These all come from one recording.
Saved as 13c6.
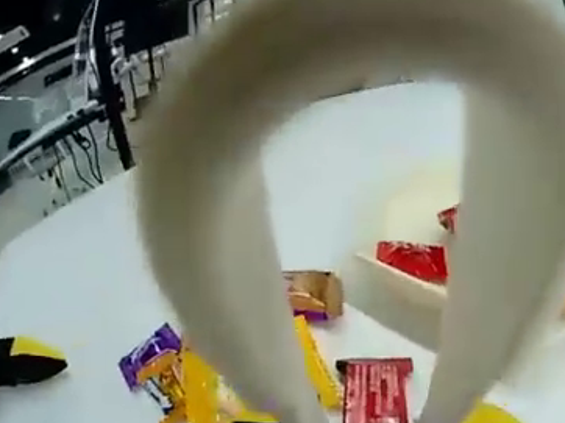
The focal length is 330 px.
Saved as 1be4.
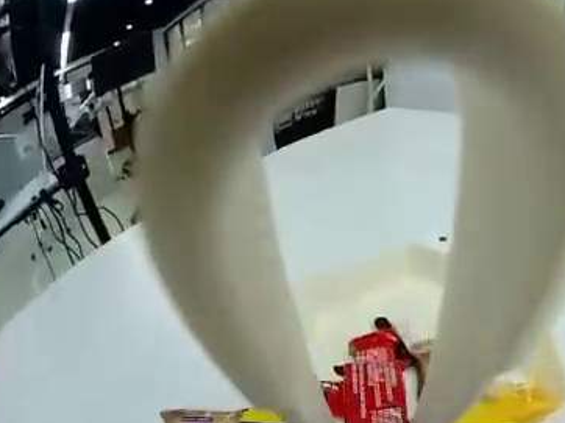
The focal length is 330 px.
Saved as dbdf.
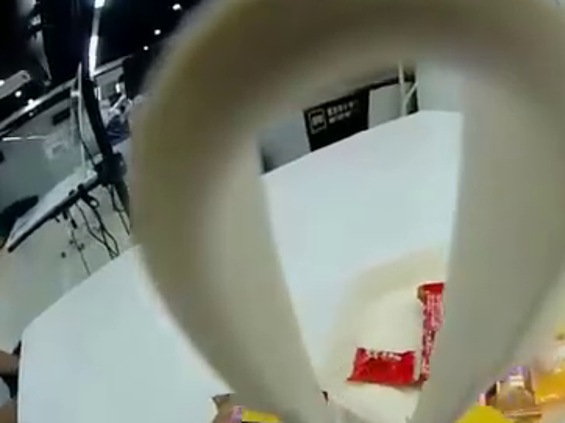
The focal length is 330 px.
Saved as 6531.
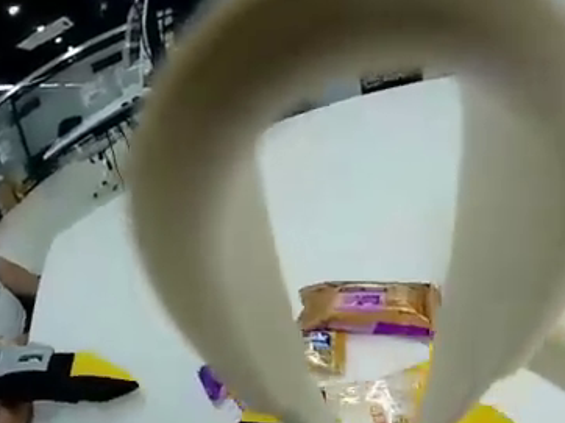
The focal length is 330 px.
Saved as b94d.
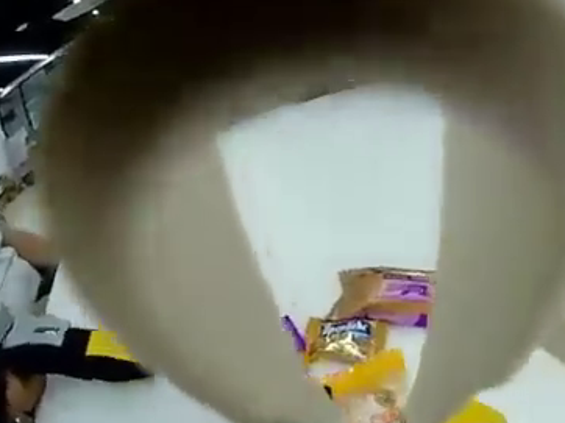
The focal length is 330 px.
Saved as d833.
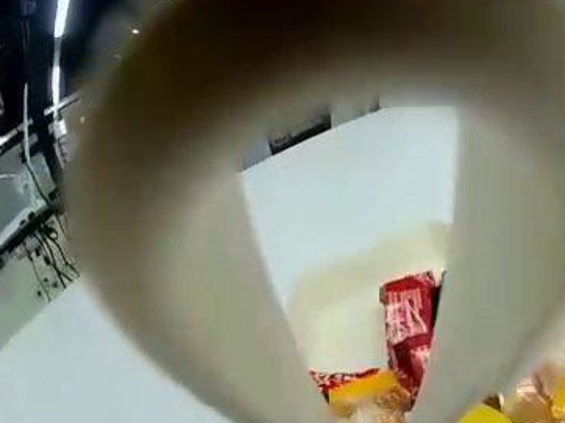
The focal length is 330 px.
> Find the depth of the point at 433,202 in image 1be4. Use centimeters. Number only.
40.5
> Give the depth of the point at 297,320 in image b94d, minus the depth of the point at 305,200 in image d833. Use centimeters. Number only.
-24.8
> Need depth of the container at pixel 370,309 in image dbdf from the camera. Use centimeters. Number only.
26.6
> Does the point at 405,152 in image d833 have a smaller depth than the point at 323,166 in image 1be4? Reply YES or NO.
YES.
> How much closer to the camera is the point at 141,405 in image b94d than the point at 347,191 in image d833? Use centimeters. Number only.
26.3
